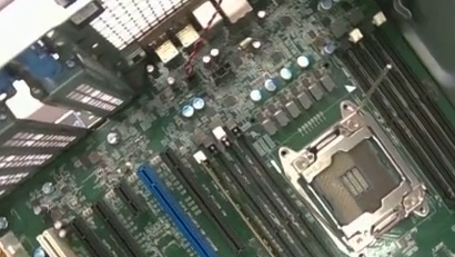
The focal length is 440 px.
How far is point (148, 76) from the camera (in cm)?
31.4
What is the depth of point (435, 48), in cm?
30.3
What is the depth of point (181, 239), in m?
0.32
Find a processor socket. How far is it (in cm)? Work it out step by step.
Location: (361, 188)
Edges: (321, 135), (390, 229)
Size in the image = sqrt((390 - 321)^2 + (229 - 135)^2) = 117 px
Physical size ≈ 8.4 cm
Distance = focal length * physical size / size in the image = 440 * 8.4 / 117 = 31.6 cm
